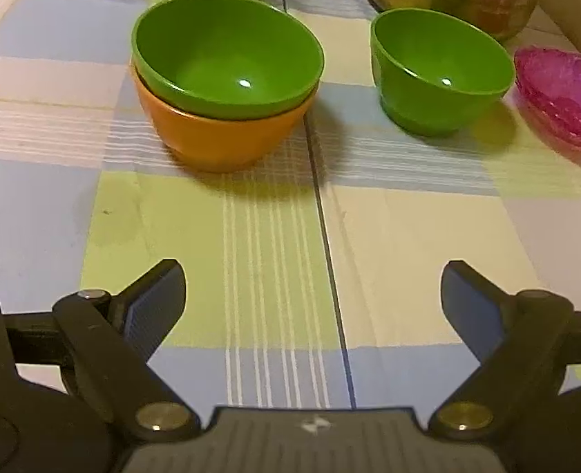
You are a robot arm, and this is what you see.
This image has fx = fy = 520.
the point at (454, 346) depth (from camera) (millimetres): 346
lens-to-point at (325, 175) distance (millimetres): 433
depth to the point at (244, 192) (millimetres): 409
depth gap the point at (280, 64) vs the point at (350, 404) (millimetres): 110
